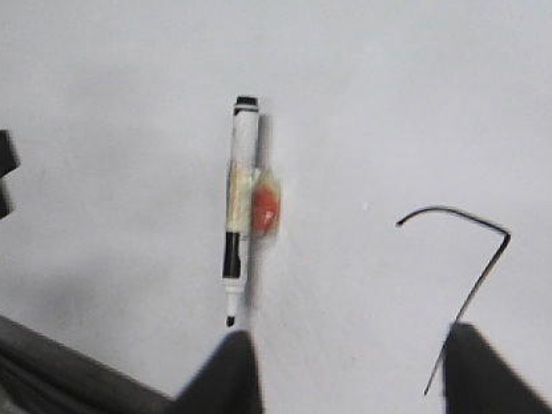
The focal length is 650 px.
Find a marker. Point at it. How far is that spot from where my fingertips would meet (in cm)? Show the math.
Where the fingertips would meet: at (351, 374), depth ~ 11.7 cm
Marker: at (245, 112), depth ~ 39.1 cm
Ahead = object depth - fingertip depth = 39.1 - 11.7 = 27.4 cm
Right of the fingertips ~ -6.2 cm
Down from the fingertips ~ -8.3 cm
Distance = sqrt(ahead**2 + right**2 + down**2) = sqrt(27.4**2 + (-6.2)**2 + (-8.3)**2) = 29.3 cm
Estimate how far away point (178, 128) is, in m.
0.46
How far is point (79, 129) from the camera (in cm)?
52.2
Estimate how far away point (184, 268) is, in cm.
45.4
